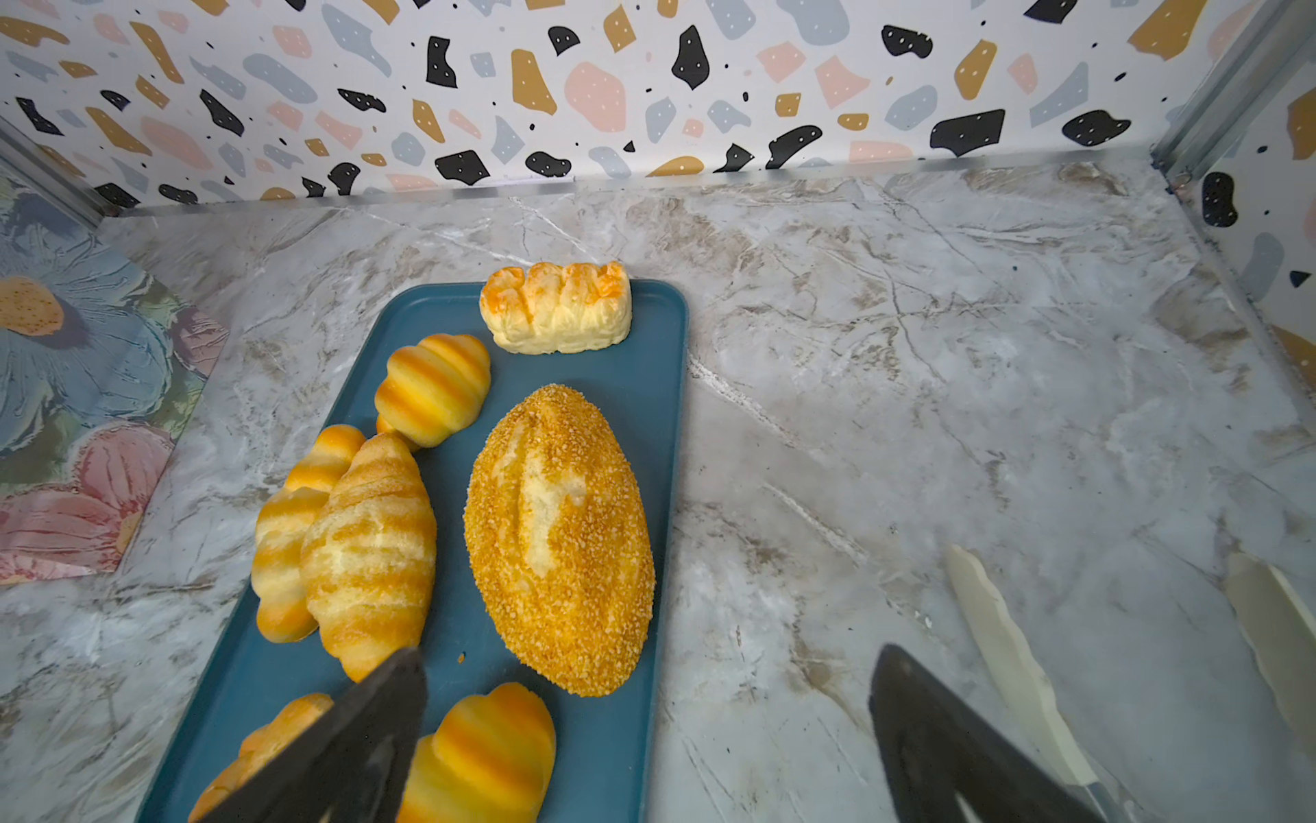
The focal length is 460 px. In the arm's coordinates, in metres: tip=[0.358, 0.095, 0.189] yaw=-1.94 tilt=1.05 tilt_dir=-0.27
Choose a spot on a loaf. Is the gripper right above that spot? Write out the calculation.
Loaf: at (558, 540)
Going straight down, the gripper lands at: (704, 707)
Offset right in the image ≈ -0.064 m
Offset up in the image ≈ 0.064 m
Image right, in the arm's axes = (cos(yaw), sin(yaw)) = (cos(-1.94), sin(-1.94)) = (-0.361, -0.933)
Image up, in the arm's axes = (-sin(yaw), cos(yaw)) = (0.933, -0.361)
Move = offset right · image right + offset up · image up = -0.064 · (-0.361, -0.933) + 0.064 · (0.933, -0.361) = (0.083, 0.037) m
Goal = tip + move = (0.358, 0.095) + (0.083, 0.037) = (0.441, 0.132) m
Distance to move = √(0.083² + 0.037²) = 0.091 m
Lined up (within 0.02 m)? 0.091 ≥ 0.02, so no
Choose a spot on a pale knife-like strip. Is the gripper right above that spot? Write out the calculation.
Pale knife-like strip: at (1012, 640)
Going straight down, the gripper lands at: (704, 707)
Offset right in the image ≈ 0.138 m
Offset up in the image ≈ 0.022 m
Image right, in the arm's axes = (cos(yaw), sin(yaw)) = (cos(-1.94), sin(-1.94)) = (-0.361, -0.933)
Image up, in the arm's axes = (-sin(yaw), cos(yaw)) = (0.933, -0.361)
Move = offset right · image right + offset up · image up = 0.138 · (-0.361, -0.933) + 0.022 · (0.933, -0.361) = (-0.029, -0.137) m
Goal = tip + move = (0.358, 0.095) + (-0.029, -0.137) = (0.329, -0.042) m
Distance to move = √((-0.029)² + (-0.137)²) = 0.140 m
Lined up (within 0.02 m)? 0.140 ≥ 0.02, so no
